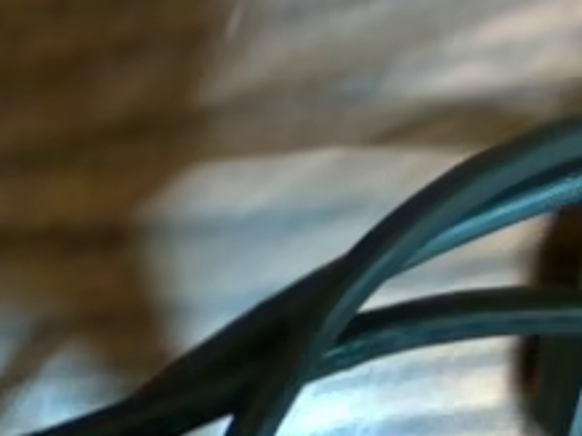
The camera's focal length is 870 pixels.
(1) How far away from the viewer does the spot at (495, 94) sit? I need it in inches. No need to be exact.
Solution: approx. 4 in
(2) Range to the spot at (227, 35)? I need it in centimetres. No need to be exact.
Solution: approx. 9 cm
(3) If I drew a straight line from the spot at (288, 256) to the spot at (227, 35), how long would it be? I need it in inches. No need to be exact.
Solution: approx. 1 in
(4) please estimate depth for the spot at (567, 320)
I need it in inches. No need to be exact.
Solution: approx. 4 in
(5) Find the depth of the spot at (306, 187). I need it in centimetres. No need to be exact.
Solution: approx. 10 cm
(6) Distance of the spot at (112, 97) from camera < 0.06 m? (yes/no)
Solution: no
